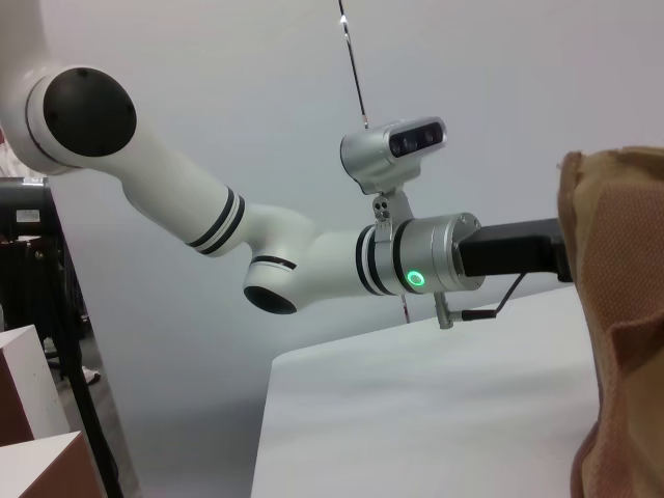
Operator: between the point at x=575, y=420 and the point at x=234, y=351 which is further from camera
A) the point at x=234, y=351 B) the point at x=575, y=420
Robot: A
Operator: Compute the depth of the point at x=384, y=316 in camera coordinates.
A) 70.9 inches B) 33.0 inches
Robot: B
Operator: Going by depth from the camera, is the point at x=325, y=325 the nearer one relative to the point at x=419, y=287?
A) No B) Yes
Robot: A
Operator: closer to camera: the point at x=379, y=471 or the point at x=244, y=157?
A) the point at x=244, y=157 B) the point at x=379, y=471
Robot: B
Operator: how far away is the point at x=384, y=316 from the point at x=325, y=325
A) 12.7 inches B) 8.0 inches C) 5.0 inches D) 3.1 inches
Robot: D
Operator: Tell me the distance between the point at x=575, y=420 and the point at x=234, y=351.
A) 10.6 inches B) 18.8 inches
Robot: B
